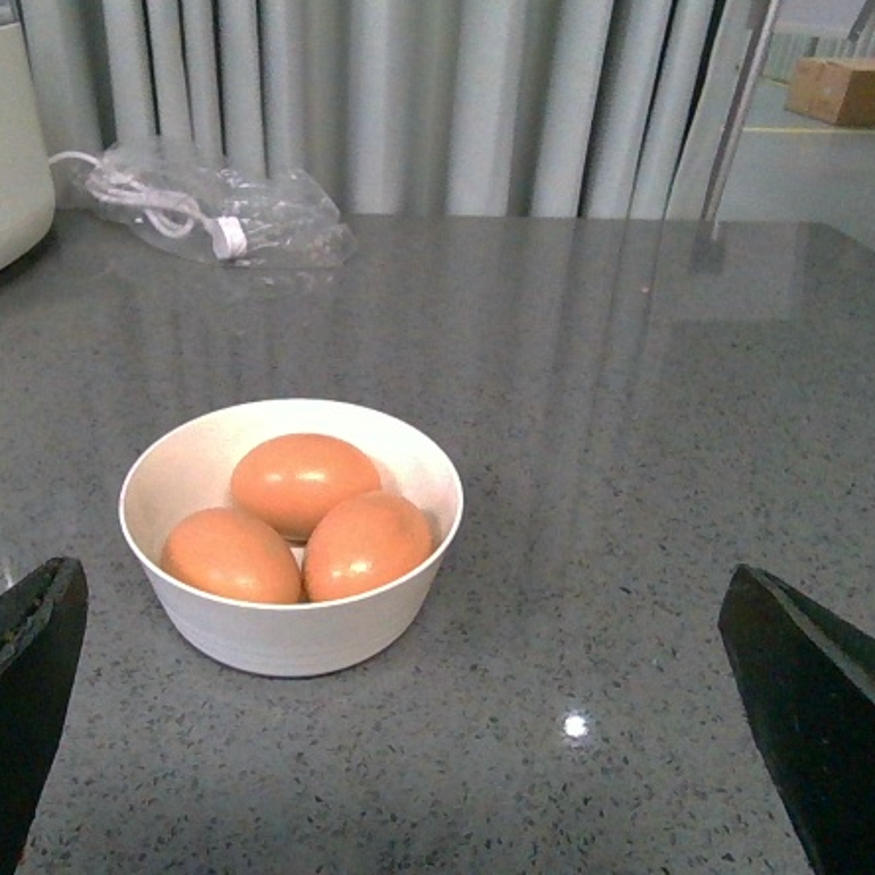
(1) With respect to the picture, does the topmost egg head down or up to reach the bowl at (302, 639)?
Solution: down
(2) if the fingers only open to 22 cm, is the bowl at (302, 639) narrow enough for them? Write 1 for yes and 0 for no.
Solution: 1
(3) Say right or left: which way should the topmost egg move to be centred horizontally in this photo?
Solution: right
